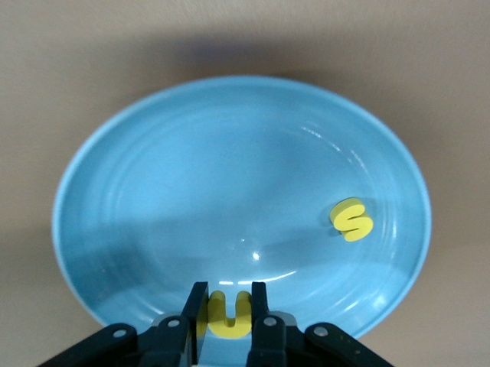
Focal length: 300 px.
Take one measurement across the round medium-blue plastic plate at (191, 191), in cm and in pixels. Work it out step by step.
True size ≈ 18.1 cm
Opposite edges: (55, 200), (430, 211)
Size in pixels = √((430 - 55)² + (211 - 200)²) = 375 px
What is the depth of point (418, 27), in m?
0.131
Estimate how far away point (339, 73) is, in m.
0.140
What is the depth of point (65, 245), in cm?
15.1
